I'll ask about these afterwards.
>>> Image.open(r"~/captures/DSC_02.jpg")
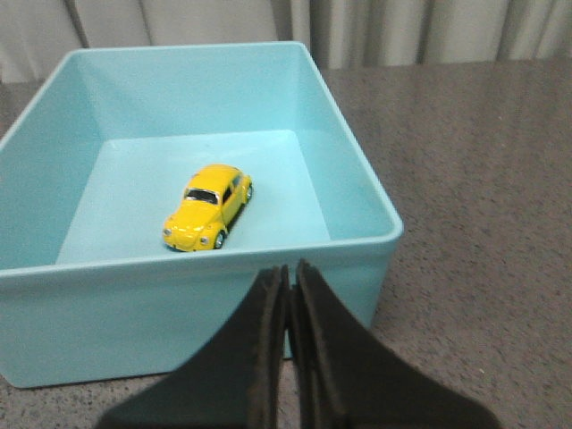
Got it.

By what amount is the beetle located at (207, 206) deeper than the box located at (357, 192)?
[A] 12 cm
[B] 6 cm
[B] 6 cm
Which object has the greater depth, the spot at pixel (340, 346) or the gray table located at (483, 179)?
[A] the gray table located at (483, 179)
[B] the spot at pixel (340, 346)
[A] the gray table located at (483, 179)
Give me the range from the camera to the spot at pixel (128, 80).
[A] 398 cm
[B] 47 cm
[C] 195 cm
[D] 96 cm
[B] 47 cm
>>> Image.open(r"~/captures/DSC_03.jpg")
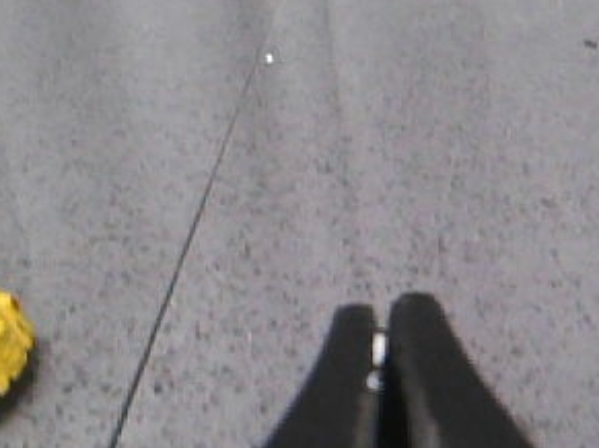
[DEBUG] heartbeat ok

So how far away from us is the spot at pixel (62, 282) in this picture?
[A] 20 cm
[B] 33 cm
[B] 33 cm
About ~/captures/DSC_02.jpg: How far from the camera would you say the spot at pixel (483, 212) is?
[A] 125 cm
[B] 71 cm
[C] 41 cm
[C] 41 cm
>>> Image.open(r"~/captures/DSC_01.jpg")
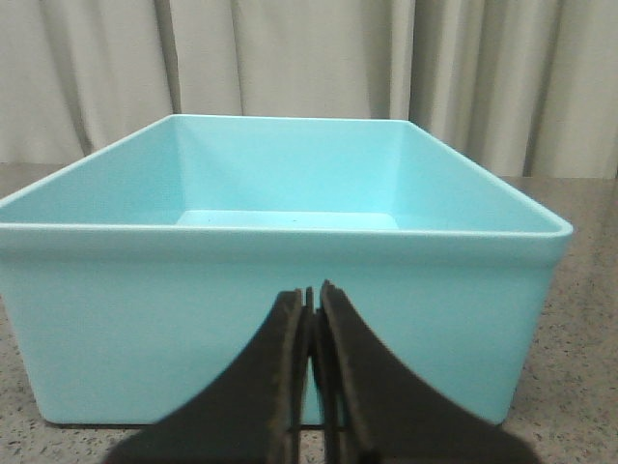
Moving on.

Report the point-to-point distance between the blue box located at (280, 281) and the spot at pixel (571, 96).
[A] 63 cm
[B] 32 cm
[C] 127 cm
[A] 63 cm
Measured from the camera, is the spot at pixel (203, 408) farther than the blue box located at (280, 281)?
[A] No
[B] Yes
[A] No
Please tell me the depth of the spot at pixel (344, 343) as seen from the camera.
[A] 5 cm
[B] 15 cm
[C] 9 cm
[C] 9 cm
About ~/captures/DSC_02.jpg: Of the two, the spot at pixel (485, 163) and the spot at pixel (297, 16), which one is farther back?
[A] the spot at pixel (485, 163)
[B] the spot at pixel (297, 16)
[B] the spot at pixel (297, 16)
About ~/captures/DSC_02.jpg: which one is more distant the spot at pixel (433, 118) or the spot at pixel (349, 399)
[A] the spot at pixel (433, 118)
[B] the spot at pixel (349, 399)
[A] the spot at pixel (433, 118)
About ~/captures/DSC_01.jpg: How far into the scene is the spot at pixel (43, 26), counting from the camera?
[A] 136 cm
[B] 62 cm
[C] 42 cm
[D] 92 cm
[B] 62 cm
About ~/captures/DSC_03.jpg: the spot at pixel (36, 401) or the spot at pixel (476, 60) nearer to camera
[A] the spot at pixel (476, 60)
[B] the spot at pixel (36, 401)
[B] the spot at pixel (36, 401)
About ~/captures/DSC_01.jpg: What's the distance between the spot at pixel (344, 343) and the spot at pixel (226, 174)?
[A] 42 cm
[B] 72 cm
[A] 42 cm
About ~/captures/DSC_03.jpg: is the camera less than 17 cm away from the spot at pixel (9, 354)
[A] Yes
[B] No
[B] No
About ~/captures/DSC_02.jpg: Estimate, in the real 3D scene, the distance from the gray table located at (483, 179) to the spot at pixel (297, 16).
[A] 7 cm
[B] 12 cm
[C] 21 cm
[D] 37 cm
[D] 37 cm
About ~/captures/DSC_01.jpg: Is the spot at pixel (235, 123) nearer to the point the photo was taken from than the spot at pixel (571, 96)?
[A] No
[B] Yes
[B] Yes
